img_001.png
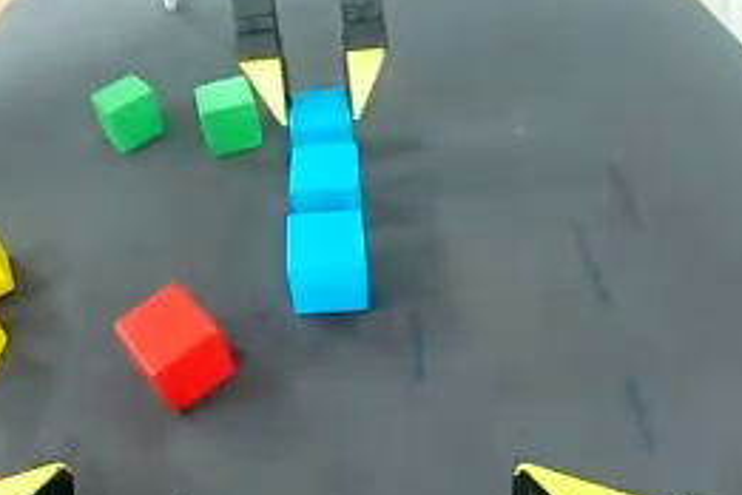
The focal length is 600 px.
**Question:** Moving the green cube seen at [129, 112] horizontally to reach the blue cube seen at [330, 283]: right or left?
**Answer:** right

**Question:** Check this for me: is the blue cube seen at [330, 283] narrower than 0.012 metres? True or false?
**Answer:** false

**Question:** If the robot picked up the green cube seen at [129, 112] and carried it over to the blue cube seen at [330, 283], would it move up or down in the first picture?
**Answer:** down

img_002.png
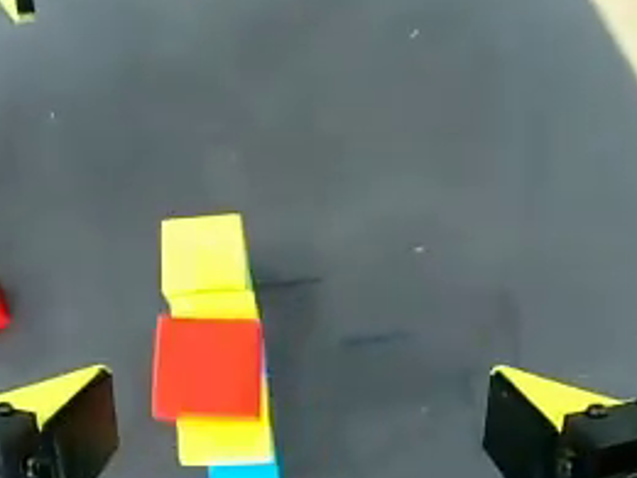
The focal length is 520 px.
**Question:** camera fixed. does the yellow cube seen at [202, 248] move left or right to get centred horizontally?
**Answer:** right

